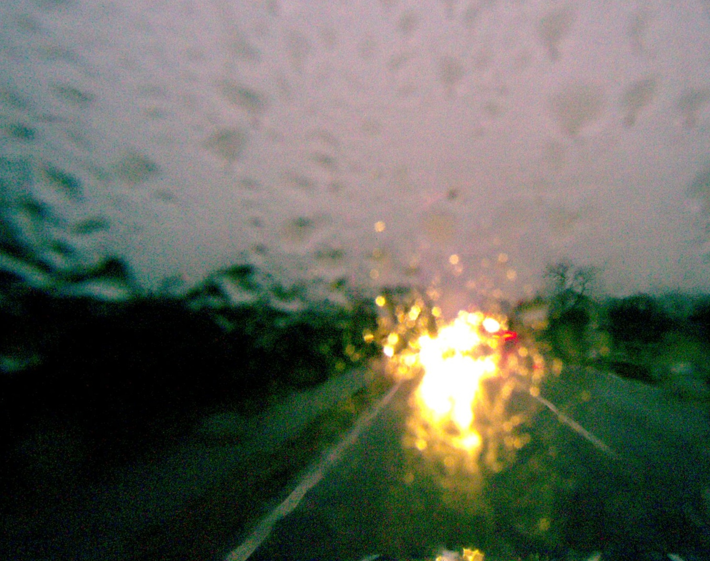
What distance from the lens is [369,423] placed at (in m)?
7.99

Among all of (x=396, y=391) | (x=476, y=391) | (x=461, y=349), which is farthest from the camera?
(x=461, y=349)

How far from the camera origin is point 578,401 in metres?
8.82

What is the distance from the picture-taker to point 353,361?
26.8m

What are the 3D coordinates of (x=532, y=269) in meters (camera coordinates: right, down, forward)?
(0.90, -0.06, 2.12)

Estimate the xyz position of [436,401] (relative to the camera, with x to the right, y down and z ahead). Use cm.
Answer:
(186, 281, 976)

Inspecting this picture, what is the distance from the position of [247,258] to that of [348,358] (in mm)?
62956

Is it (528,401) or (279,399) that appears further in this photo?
(279,399)

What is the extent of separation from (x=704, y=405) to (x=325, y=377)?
533 inches

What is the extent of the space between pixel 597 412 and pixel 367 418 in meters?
4.53

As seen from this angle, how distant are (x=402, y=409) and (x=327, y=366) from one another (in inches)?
507

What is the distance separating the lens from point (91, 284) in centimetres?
6520

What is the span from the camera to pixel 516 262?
2157mm

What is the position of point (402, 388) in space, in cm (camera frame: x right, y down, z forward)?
(136, 313, 1236)

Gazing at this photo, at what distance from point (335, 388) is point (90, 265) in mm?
61854

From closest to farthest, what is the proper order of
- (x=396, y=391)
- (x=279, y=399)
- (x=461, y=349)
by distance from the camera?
(x=396, y=391)
(x=279, y=399)
(x=461, y=349)

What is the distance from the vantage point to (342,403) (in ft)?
37.3

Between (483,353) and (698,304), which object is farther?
(698,304)

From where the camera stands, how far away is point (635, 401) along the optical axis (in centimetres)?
852

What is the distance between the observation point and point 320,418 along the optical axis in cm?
934

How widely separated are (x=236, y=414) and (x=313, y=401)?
2.18 m

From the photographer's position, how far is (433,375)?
15.2 metres

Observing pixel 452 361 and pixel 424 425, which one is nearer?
pixel 424 425
